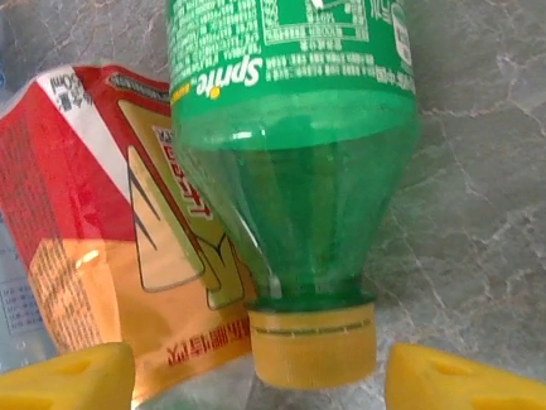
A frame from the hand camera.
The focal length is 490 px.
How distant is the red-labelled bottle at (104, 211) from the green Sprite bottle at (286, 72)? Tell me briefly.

About 5.9 centimeters, straight-line.

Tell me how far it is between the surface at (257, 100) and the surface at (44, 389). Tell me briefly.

Straight line: 6.3 centimeters.

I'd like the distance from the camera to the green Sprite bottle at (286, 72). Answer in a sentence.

It's about 9.7 centimeters away.

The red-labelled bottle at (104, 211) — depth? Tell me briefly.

12.3 centimeters or so.

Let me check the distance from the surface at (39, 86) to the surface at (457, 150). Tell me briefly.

Roughly 11.6 centimeters in a straight line.

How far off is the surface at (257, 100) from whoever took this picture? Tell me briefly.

Roughly 9.8 centimeters.

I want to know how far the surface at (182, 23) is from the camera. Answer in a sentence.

That's 10.9 centimeters.

